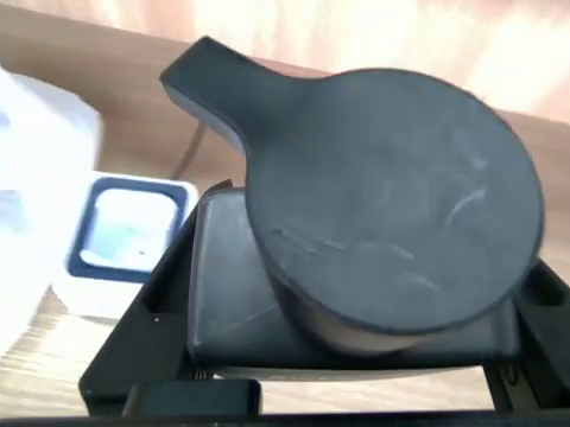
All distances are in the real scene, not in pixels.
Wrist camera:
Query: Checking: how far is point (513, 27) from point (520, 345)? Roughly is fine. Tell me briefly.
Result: It's about 48 cm.
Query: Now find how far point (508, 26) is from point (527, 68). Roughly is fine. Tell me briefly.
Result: The distance is about 7 cm.
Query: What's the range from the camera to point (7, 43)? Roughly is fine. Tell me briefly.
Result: 51 cm or so.
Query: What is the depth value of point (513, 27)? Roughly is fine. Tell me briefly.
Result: Close to 43 cm.
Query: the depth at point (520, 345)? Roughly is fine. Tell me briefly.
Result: Estimated at 8 cm.
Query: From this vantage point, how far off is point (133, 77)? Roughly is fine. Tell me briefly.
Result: I'd estimate 50 cm.
